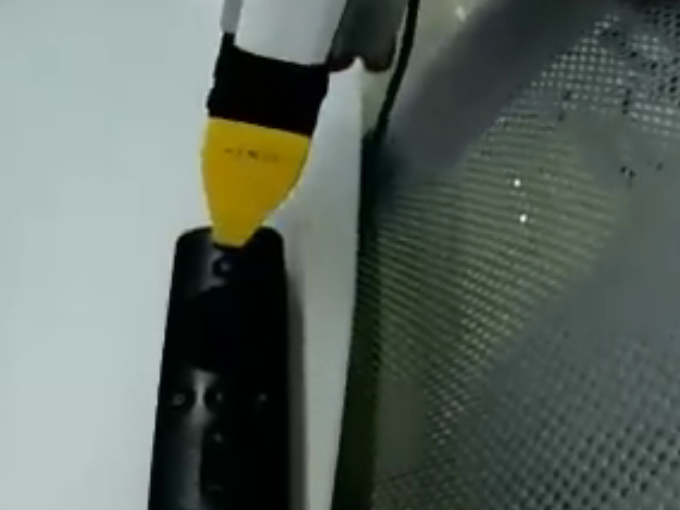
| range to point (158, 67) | 27.2 cm |
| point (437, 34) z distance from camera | 22.1 cm |
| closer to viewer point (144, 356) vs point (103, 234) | Point (144, 356) |
